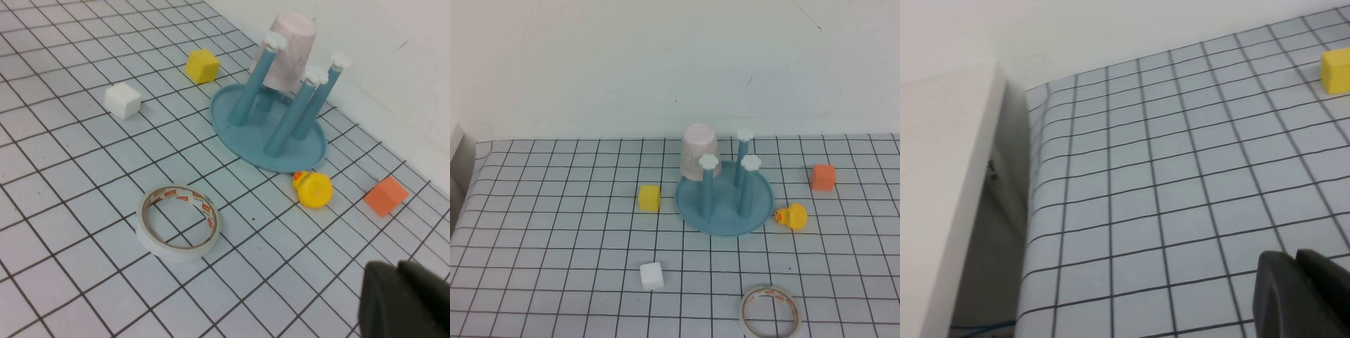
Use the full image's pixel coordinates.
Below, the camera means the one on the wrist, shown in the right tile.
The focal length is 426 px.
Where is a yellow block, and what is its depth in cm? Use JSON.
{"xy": [1336, 70], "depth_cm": 46.7}
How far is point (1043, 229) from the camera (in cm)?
42.0
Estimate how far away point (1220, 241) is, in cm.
36.5
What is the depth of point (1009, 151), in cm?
73.7
